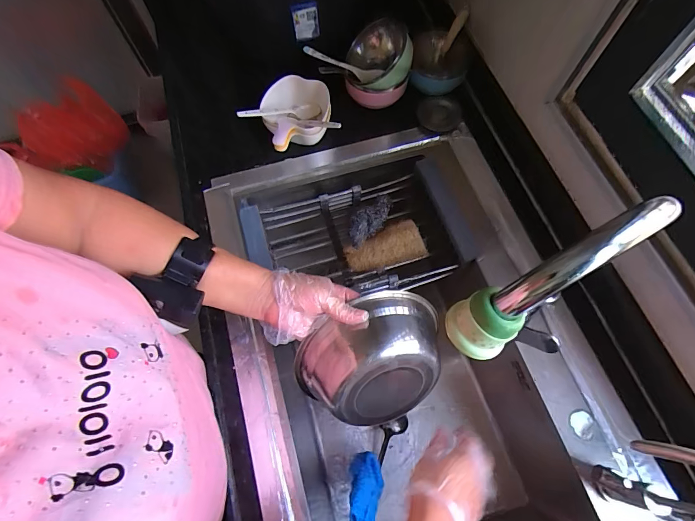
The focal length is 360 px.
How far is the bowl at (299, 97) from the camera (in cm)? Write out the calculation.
Opposite edges: (285, 75), (285, 150)
Real size ~ 13.8 cm
Size in pixels = 150 - 75 = 75 px
Depth = focal length * real size / size in pixels = 360 * 13.8 / 75 = 66.2 cm
